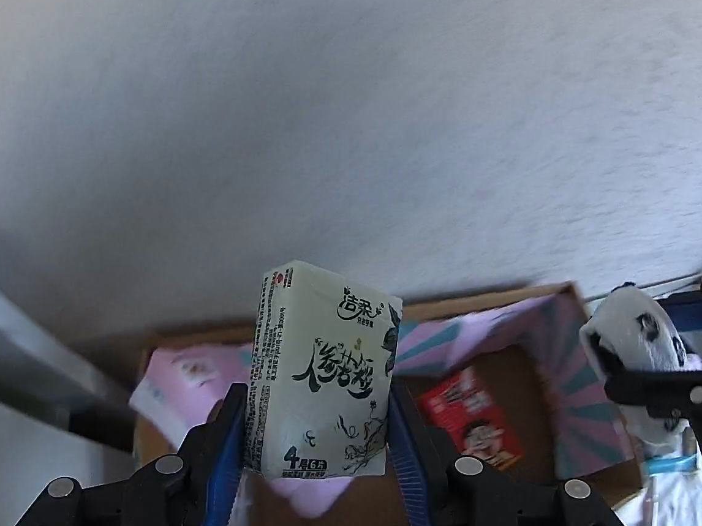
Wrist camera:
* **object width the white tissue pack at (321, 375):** 4.1cm
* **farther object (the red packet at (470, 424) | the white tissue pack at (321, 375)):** the red packet
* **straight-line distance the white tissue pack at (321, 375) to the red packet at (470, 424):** 18.7cm
